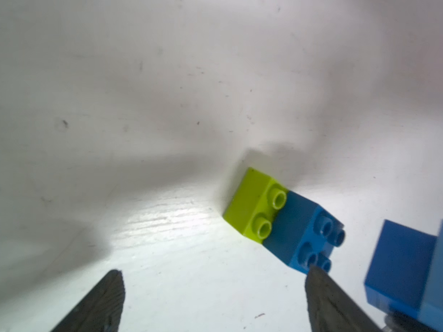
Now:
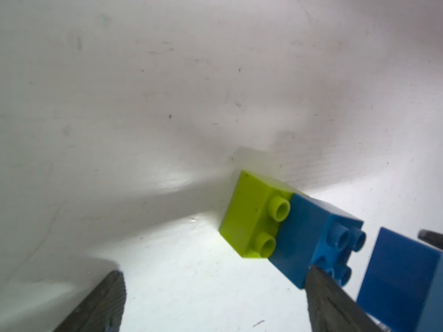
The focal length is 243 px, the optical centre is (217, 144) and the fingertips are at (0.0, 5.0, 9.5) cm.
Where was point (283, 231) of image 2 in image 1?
[278, 220]
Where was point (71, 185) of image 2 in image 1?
[124, 170]
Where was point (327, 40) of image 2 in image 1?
[319, 71]
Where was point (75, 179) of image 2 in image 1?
[127, 166]
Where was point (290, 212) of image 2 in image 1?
[286, 203]
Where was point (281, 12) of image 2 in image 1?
[283, 47]
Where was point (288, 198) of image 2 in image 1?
[285, 191]
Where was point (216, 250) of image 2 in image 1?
[227, 239]
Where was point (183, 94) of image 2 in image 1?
[208, 106]
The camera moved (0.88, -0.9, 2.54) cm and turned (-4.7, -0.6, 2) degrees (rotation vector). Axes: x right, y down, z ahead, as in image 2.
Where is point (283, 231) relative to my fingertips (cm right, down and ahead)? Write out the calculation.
Same point in image 1: (278, 220)
Lens distortion: small
Without the rotation = (278, 220) rotated by (4.7, 0.6, -2) degrees = (282, 197)
Parallax in y = 197 - 231 = -34 px
Pixels from centre = 197 - 144 = 53 px
Depth = (focal length · move down - pixels from centre · move ahead) / parallax = (243 · (-0.9) - 53 · 2.54) / (-34) = (-218.7 - 134.62) / (-34) = -353.32 / (-34) = 10.4 cm
Right of the camera ≈ 2.9 cm
Down from the camera ≈ 3.5 cm
Offset = (right, down, depth) - fingertips = (2.9, 3.5, 10.4) - (0.0, 5.0, 9.5) = (2.9, -1.5, 0.9) cm
Between the fingers? maybe
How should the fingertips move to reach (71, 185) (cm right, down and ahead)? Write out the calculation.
Same point in image 1: (124, 170)
Lens distortion: small
Without the rotation = (124, 170) rotated by (4.7, 0.6, -2) degrees = (128, 153)
Parallax in x = 128 - 71 = 57 px
Pixels from centre = 128 - 217 = -89 px
Depth = (focal length · move right - pixels from centre · move ahead) / parallax = (243 · 0.88 - (-89) · 2.54) / 57 = (213.84 - (-226.06)) / 57 = 439.9 / 57 = 7.7 cm
Right of the camera = (x - centre x) · depth / focal length = (71 - 217) · 7.7 / 243 = -4.6 cm
Down from the camera = (y - centre y) · depth / focal length = (185 - 144) · 7.7 / 243 = 1.3 cm
Offset = (right, down, depth) - fingertips = (-4.6, 1.3, 7.7) - (0.0, 5.0, 9.5) = (-4.6, -3.7, -1.8) cm
Between the fingers? no
